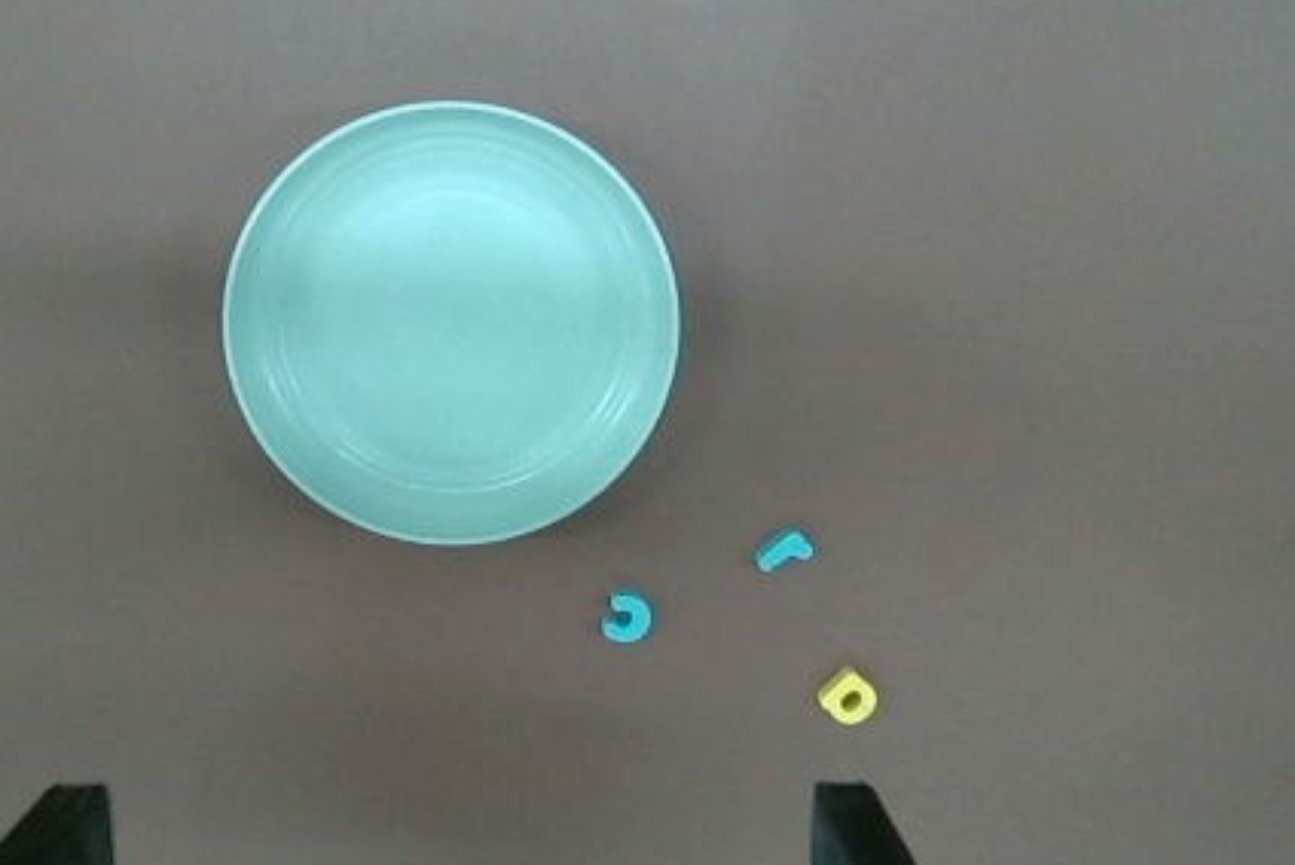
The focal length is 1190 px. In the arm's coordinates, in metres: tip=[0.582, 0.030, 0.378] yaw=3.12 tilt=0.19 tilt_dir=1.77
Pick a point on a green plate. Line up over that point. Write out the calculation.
Green plate: at (453, 304)
Spot straight below the gripper: (479, 274)
Offset right in the image ≈ -0.013 m
Offset up in the image ≈ -0.012 m
Image right, in the arm's axes = (cos(yaw), sin(yaw)) = (cos(3.12), sin(3.12)) = (-1.000, 0.022)
Image up, in the arm's axes = (-sin(yaw), cos(yaw)) = (-0.022, -1.000)
Move = offset right × image right + offset up × image up = -0.013 × (-1.000, 0.022) + (-0.012) × (-0.022, -1.000) = (0.013, 0.012) m
Target = tip + move = (0.582, 0.030) + (0.013, 0.012) = (0.595, 0.042) m
Distance to move = √(0.013² + 0.012²) = 0.018 m
Lined up before moving (within 0.02 m)? 0.018 < 0.02, so yes
